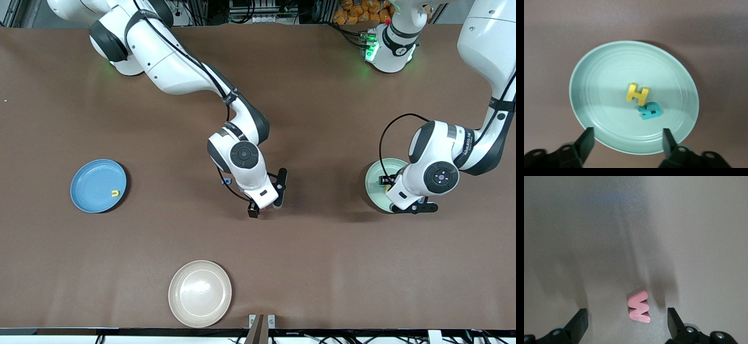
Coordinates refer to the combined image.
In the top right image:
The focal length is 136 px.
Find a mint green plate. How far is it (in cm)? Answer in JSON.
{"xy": [593, 62], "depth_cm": 20.3}
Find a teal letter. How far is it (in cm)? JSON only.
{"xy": [650, 110], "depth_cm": 22.0}
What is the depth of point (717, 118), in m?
0.22
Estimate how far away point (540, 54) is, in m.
0.23
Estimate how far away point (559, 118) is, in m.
0.28
